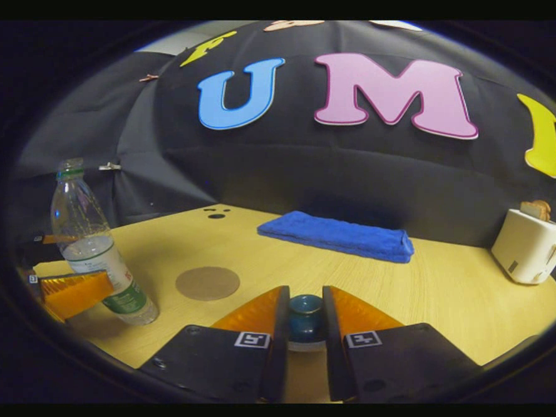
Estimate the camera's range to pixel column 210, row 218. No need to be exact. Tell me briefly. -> The depth is 618 millimeters.
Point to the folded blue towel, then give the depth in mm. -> column 341, row 236, 422 millimeters
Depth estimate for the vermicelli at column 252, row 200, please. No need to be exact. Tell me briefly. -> I can't find the vermicelli in this picture.
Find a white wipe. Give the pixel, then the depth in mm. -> I don't see the white wipe anywhere in the frame.
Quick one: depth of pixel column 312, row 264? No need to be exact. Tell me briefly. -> About 344 millimeters.
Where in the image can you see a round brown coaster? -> column 208, row 283
